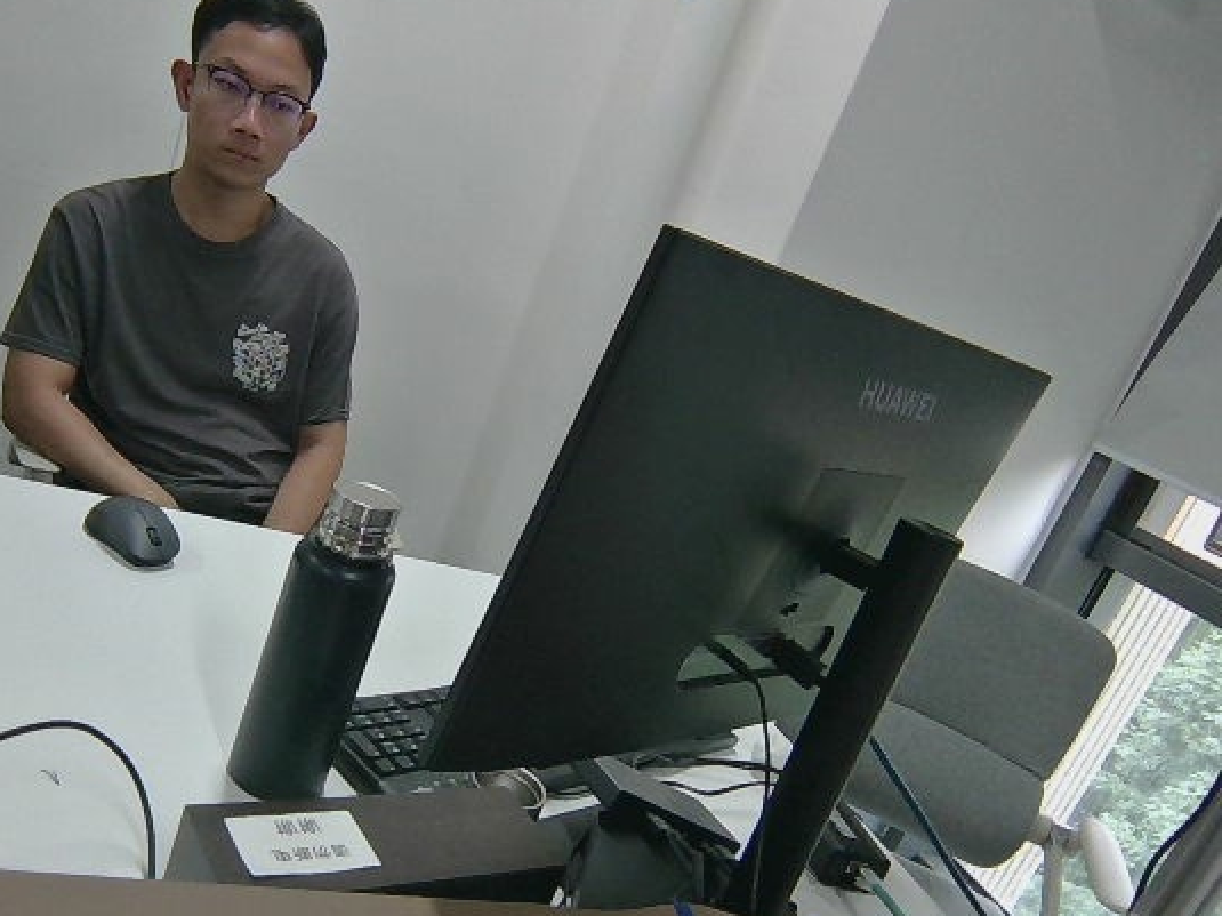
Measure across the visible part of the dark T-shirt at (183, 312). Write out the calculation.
True span ≈ 45.4 cm
Edges: (58, 206), (313, 421)
Apparent span = √((313 − 58)² + (421 − 206)²) = 334 px
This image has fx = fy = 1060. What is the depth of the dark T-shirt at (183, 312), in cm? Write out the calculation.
Depth = focal length × true span / apparent span = 1060 × 45.4 / 334 = 144.1 cm
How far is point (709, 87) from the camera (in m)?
2.028
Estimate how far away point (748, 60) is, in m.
2.004
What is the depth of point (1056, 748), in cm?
160.0
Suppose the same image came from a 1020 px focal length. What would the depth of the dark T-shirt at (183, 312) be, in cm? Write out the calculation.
Depth = focal length × true span / apparent span = 1020 × 45.4 / 334 = 138.6 cm
